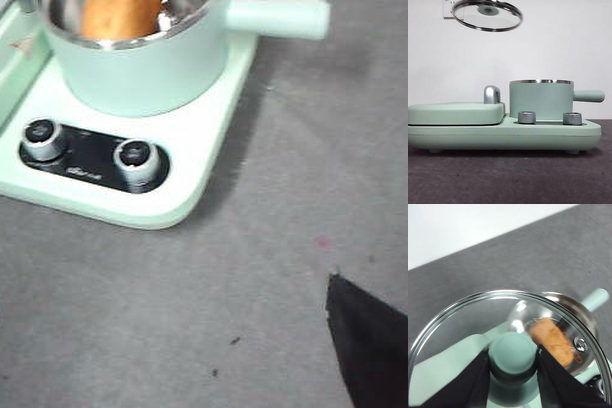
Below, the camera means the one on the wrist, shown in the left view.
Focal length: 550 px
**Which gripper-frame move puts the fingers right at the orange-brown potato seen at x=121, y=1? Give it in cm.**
Left: 3.1 centimetres / up: 3.4 centimetres / forward: 34.6 centimetres.

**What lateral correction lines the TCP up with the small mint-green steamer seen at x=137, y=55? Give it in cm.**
Left: 1.7 centimetres.

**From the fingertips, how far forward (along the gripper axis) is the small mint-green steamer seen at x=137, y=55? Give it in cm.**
About 30.9 centimetres.

